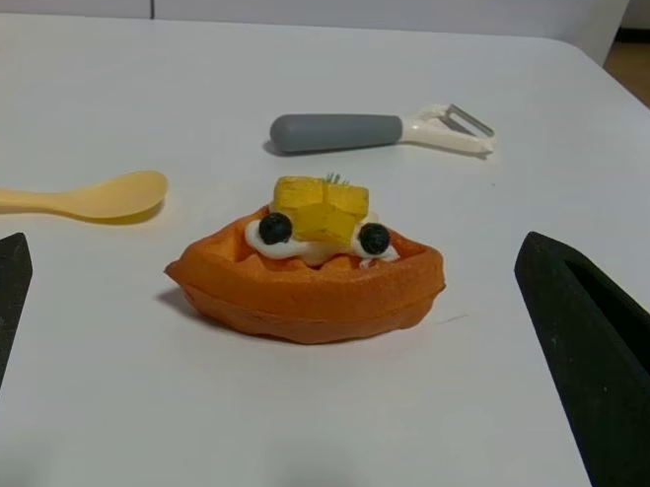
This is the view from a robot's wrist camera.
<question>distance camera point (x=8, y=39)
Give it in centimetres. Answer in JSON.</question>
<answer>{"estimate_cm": 52.6}</answer>
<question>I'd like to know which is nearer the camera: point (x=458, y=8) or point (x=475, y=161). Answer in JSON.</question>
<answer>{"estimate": "point (x=475, y=161)"}</answer>
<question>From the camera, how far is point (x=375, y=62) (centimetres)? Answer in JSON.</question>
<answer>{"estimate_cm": 56.5}</answer>
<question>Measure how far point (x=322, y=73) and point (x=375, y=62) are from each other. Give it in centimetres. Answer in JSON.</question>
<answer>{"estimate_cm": 5.7}</answer>
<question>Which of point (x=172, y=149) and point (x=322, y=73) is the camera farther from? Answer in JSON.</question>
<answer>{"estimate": "point (x=322, y=73)"}</answer>
